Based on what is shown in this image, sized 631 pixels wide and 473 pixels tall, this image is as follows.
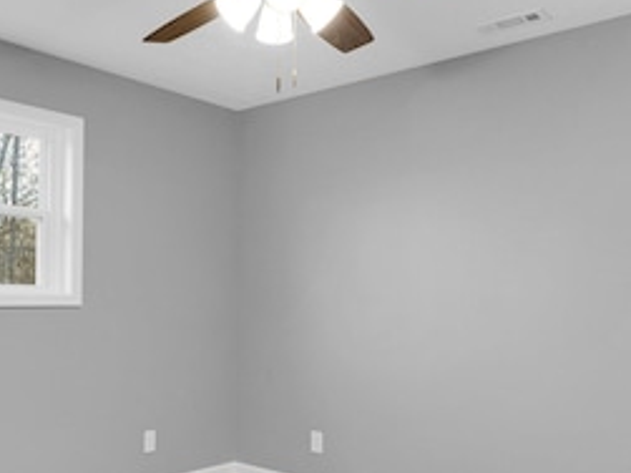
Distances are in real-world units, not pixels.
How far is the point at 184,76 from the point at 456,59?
1.53 m

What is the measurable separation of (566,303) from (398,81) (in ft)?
5.15

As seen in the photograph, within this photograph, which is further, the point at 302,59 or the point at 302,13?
the point at 302,59

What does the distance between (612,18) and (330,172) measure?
1.66m

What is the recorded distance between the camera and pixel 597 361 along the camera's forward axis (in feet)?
11.1

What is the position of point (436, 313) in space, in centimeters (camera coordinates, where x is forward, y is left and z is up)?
(390, -64, -45)

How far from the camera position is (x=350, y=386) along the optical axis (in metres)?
4.16

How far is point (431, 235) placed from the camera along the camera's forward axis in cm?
396

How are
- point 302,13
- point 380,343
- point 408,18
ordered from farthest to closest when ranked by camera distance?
point 380,343, point 408,18, point 302,13

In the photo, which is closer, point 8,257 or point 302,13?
point 302,13

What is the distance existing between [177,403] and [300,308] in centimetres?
101

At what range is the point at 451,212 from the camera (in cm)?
390

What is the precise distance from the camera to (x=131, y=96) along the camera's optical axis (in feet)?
13.5

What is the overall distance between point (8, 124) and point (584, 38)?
2889mm

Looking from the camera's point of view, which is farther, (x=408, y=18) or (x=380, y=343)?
(x=380, y=343)

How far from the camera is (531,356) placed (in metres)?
3.57

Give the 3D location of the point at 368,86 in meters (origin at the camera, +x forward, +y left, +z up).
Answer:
(4.28, -0.28, 0.87)

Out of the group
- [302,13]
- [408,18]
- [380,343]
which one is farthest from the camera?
[380,343]

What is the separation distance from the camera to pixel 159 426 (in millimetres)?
4086

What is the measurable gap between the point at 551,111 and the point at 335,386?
75.9 inches

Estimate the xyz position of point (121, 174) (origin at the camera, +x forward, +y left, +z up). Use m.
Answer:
(4.00, 1.18, 0.36)

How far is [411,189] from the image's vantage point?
13.3 ft

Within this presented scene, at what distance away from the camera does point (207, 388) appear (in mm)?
4440
